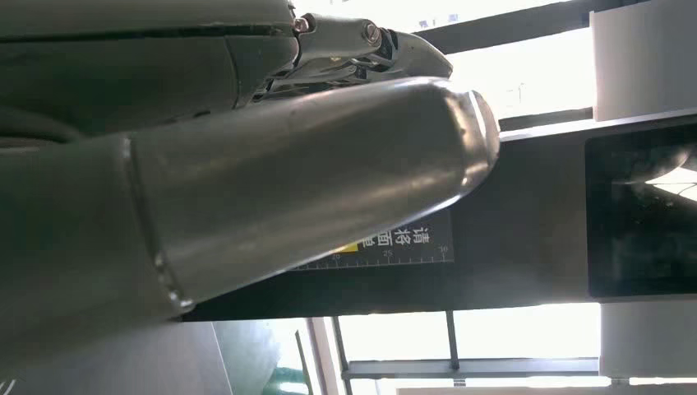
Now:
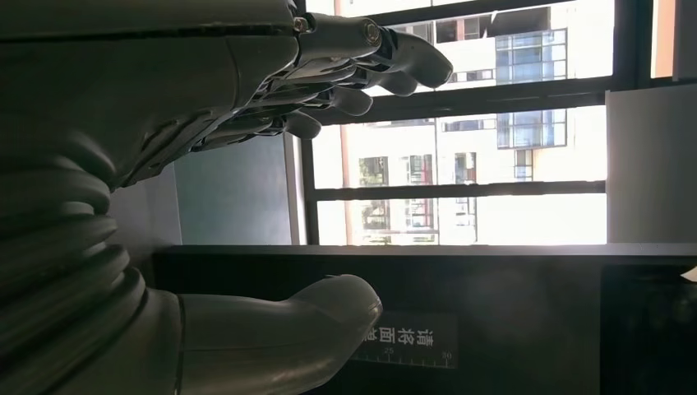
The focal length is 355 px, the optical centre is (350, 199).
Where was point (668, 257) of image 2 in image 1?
[648, 122]
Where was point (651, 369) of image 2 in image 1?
[635, 233]
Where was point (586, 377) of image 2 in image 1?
[576, 250]
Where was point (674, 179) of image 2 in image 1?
[661, 96]
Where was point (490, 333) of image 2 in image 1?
[483, 222]
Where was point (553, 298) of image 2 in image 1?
[541, 178]
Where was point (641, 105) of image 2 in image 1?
[627, 22]
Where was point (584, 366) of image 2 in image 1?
[574, 240]
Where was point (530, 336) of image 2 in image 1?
[521, 218]
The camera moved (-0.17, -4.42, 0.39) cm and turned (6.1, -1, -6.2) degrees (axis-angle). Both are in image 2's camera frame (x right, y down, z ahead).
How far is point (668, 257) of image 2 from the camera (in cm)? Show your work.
Match in image 1: (648, 122)
Lens distortion: small
Corrected for the turn = (648, 122) rotated by (-6.1, 1, 6.2) degrees = (659, 193)
Disparity in y = 193 - 257 = -64 px
Pixels from centre = 193 - 199 = -6 px
Depth = (focal length * move down - pixels from centre * move ahead) / disparity = (355 * (-4.42) - (-6) * 0.39) / (-64) = (-1569.1 - (-2.34)) / (-64) = -1566.76 / (-64) = 24.5 cm
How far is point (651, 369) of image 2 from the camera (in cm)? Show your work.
Match in image 1: (635, 233)
Lens distortion: small
Corrected for the turn = (635, 233) rotated by (-6.1, 1, 6.2) degrees = (644, 305)
Disparity in y = 305 - 369 = -64 px
Pixels from centre = 305 - 199 = 106 px
Depth = (focal length * move down - pixels from centre * move ahead) / disparity = (355 * (-4.42) - 106 * 0.39) / (-64) = (-1569.1 - 41.34) / (-64) = -1610.44 / (-64) = 25.2 cm
